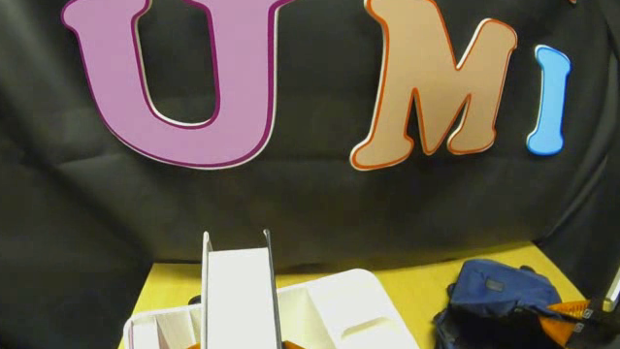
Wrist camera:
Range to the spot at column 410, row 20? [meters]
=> I'd say 0.35 meters.
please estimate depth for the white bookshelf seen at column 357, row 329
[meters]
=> Around 0.35 meters.
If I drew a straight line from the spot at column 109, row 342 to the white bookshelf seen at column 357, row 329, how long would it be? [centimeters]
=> Looks like 57 centimeters.
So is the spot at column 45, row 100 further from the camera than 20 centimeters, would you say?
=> Yes.
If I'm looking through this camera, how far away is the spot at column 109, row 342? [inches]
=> Roughly 20 inches from the viewpoint.
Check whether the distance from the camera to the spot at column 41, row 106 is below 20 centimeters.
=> No.
